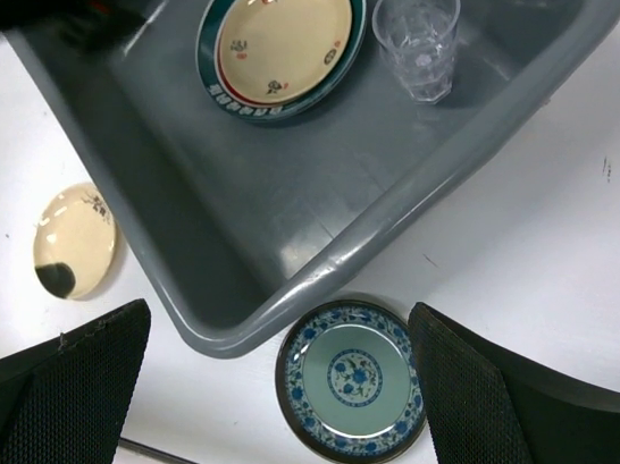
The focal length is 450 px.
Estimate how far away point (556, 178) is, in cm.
37.8
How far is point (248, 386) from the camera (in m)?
0.47
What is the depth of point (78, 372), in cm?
10.1
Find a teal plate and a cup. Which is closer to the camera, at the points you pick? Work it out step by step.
Teal plate: at (346, 381), depth ~ 42.4 cm
Cup: at (415, 15), depth ~ 35.8 cm
Compare the depths: 35.8 < 42.4
Closer to the camera: cup
